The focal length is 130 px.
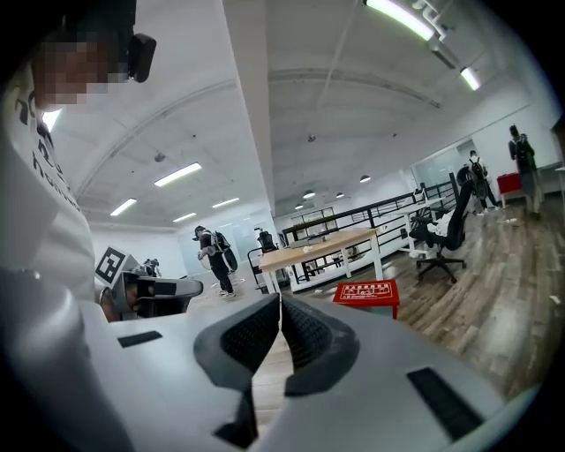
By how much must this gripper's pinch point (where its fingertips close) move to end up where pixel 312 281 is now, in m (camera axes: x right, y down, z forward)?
(0.505, 0.775, 1.885)

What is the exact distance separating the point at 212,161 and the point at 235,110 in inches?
68.73

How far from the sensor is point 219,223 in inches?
233.98

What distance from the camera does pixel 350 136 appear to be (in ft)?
12.61

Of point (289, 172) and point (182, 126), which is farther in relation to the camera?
point (289, 172)

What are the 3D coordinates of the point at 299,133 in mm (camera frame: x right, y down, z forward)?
(538, -2773, 3400)

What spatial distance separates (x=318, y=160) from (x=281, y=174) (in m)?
1.70

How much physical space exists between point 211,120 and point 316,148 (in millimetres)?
3545

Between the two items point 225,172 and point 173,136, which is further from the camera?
point 225,172

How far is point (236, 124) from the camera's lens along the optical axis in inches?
98.49

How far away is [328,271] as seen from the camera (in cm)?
214.5

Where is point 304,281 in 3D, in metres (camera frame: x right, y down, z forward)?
(0.370, 0.851, 2.061)

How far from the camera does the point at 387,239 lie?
85.31 inches

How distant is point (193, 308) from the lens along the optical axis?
2.09m

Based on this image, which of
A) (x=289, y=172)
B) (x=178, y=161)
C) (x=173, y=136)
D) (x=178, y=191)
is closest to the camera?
(x=173, y=136)

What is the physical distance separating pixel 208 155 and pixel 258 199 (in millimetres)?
3064

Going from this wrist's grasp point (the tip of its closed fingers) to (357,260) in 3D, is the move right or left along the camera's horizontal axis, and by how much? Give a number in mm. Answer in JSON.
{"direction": "right", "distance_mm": 1395}

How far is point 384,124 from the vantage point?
10.496ft

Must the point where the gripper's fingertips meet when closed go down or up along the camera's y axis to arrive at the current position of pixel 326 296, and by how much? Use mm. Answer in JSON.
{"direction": "down", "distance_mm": 840}

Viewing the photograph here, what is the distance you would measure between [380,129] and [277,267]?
583.7 cm

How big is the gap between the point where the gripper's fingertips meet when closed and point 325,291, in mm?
1927

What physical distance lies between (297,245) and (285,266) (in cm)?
47.4

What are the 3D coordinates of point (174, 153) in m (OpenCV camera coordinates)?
(-2.633, -1.862, 2.506)

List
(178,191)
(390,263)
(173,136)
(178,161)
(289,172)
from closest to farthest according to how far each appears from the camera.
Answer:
(390,263) → (173,136) → (178,161) → (178,191) → (289,172)

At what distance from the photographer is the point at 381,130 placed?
11.634 feet

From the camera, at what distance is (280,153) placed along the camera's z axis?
163.61 inches

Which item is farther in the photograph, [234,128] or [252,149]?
[252,149]
